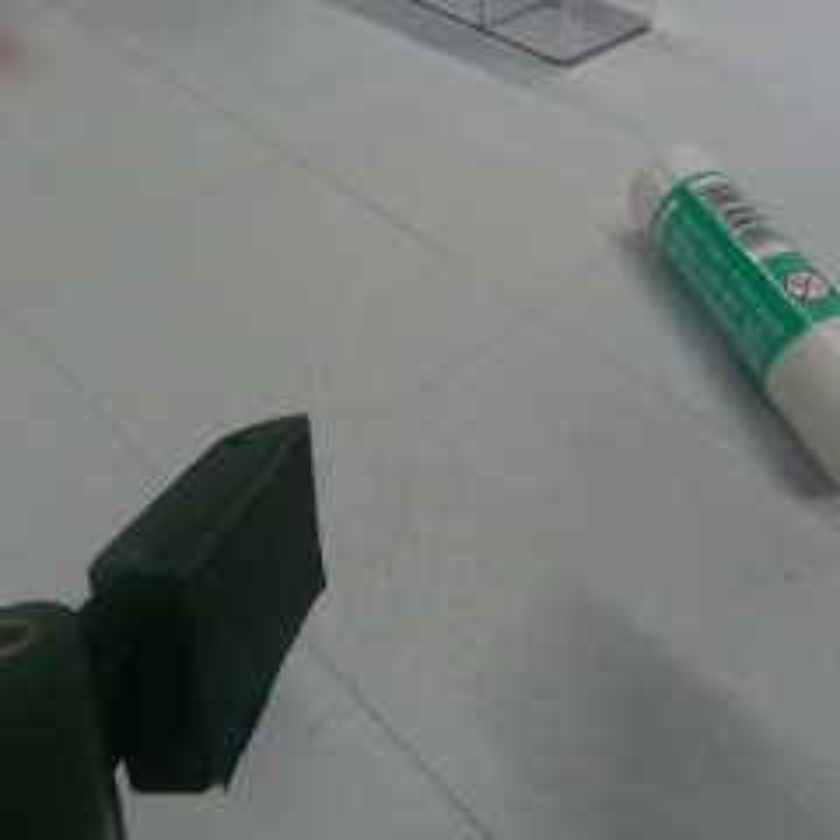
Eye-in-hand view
The green label is roughly 2.2 centimetres across.
The depth of the glue stick located at 834,376 is 15.0 centimetres.
From the viewpoint of this photo, the green label is 16.6 centimetres away.
Measured point to point, the green label located at 761,292 and the glue stick located at 834,376 are 2.6 centimetres apart.
